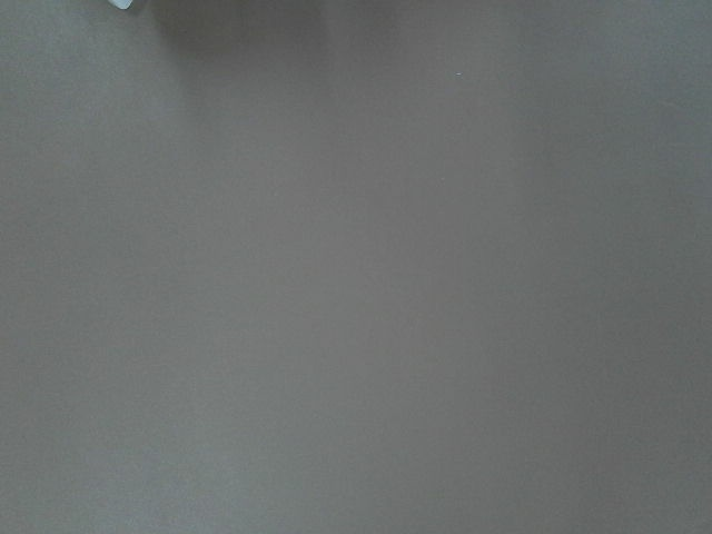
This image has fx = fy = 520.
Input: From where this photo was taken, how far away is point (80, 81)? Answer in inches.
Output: 14.8in.
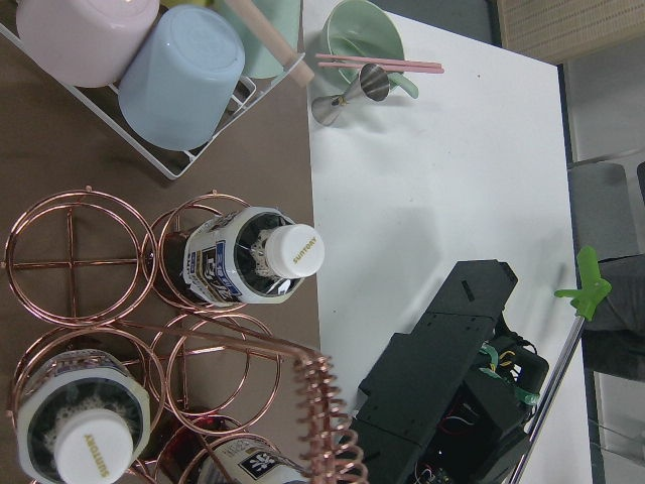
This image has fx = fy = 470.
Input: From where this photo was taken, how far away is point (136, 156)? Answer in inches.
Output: 16.8in.
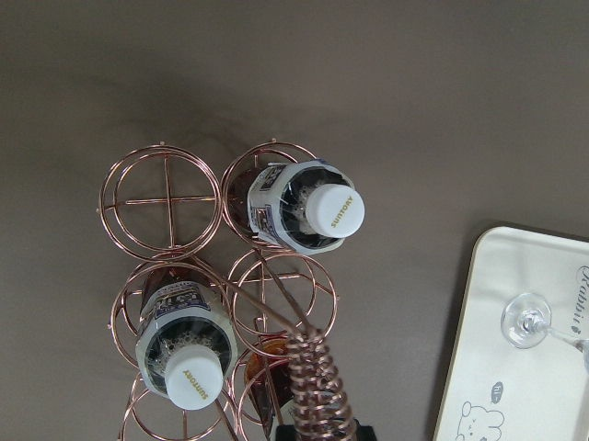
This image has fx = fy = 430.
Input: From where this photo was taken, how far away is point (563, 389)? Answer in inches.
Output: 21.6in.
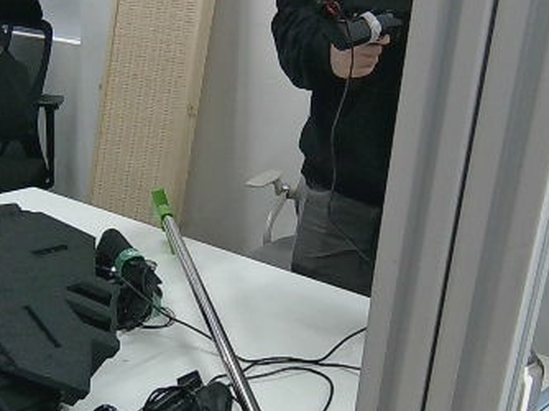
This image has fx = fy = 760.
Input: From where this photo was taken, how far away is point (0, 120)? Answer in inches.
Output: 119.6in.
